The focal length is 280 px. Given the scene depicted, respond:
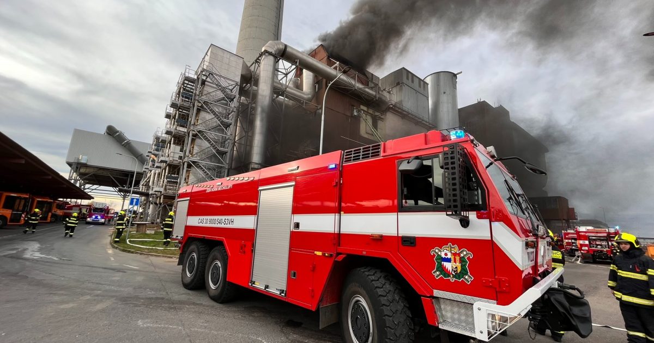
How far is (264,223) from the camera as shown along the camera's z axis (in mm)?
4895

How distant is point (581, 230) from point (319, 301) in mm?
22378

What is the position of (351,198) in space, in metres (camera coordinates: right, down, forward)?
(0.32, 0.37, 3.70)

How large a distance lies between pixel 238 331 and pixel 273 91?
24147 millimetres

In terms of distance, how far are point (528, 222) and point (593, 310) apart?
5.24m

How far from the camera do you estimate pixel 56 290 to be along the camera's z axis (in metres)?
5.77

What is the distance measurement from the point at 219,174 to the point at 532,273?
2668 cm

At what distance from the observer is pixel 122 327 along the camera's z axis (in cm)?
402

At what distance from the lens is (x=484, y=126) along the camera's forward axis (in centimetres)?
3997

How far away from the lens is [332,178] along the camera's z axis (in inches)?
156

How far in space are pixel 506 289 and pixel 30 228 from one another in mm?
29857

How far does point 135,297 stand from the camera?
5520mm

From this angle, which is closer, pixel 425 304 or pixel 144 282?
pixel 425 304

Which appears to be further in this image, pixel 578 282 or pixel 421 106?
pixel 421 106

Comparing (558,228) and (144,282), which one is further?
(558,228)

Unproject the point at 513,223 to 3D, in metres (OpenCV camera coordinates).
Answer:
(1.72, 0.48, 2.56)

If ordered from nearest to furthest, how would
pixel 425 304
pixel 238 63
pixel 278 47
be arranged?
pixel 425 304 < pixel 278 47 < pixel 238 63

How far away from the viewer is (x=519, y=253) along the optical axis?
2449mm

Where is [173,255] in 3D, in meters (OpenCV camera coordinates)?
(-6.24, 3.43, 11.30)

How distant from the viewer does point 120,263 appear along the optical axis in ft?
30.0

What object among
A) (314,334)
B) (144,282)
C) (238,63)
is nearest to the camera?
(314,334)

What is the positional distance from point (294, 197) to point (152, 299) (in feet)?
12.3

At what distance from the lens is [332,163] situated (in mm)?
4051
